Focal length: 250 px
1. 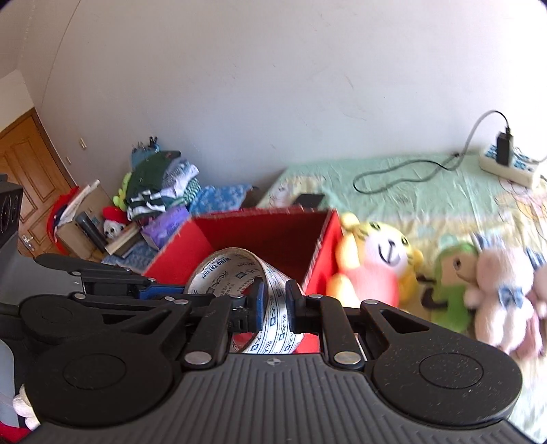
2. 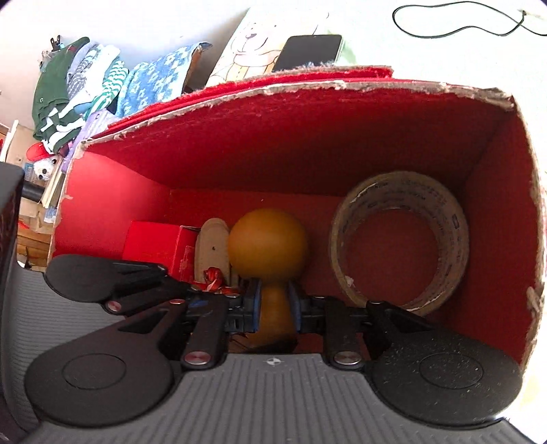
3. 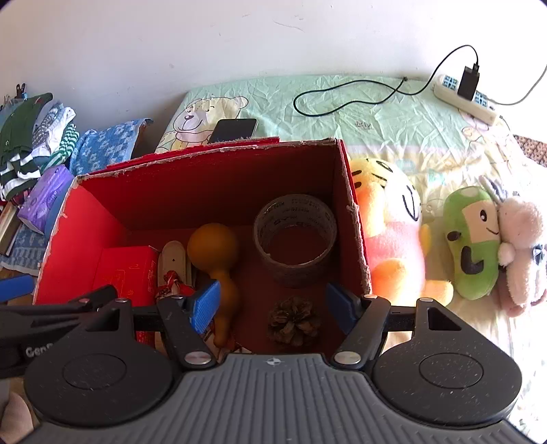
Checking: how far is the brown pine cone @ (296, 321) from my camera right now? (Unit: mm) Roughly 209 mm
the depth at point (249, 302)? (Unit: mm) Roughly 260 mm
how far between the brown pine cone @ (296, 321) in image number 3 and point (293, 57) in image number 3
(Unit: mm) Roughly 520 mm
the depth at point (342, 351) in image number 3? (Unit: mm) Roughly 59 mm
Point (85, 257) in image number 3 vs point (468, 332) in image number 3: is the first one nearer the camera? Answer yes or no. No
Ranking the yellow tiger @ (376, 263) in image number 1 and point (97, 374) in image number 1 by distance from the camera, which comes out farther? The yellow tiger @ (376, 263) in image number 1
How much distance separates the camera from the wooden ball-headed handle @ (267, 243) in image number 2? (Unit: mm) Roughly 155 mm
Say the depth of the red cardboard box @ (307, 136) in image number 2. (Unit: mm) Roughly 121 mm
